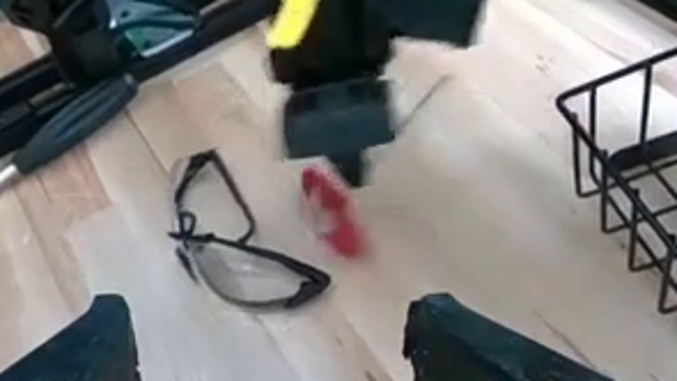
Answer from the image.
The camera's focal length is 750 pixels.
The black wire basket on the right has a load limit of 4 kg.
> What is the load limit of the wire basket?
4 kg
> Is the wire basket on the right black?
Yes, the wire basket is black.
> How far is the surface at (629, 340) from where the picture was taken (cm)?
42.1
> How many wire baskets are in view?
Just one
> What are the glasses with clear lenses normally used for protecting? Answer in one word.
Eyes
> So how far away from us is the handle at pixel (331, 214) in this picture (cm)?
49.6
